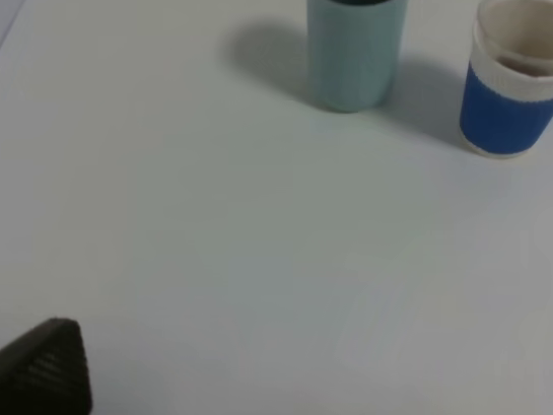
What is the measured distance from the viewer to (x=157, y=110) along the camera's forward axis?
46.4 cm

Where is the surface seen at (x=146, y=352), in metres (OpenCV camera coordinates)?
(-0.076, 0.085, 0.364)

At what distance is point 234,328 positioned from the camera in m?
0.37

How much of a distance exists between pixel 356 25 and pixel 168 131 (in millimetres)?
154

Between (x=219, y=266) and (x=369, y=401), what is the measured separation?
12.3 cm

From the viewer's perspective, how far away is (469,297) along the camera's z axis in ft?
1.22

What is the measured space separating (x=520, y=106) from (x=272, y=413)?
23.3 centimetres

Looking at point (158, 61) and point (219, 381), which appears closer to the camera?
point (219, 381)

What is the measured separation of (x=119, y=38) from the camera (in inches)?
20.00

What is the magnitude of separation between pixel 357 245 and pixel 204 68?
7.61 inches

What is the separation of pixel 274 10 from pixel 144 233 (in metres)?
0.23

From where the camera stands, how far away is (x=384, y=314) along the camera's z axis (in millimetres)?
369

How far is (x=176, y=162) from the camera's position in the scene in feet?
1.43

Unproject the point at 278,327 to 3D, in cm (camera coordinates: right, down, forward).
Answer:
(0.1, 7.1, 36.8)

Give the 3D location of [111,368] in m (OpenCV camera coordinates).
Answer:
(-0.095, 0.092, 0.359)

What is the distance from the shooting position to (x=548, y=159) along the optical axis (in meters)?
0.42

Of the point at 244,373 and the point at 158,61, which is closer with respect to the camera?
the point at 244,373

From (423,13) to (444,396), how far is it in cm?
31.5

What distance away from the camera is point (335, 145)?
43.8cm

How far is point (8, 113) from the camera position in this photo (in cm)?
47.1
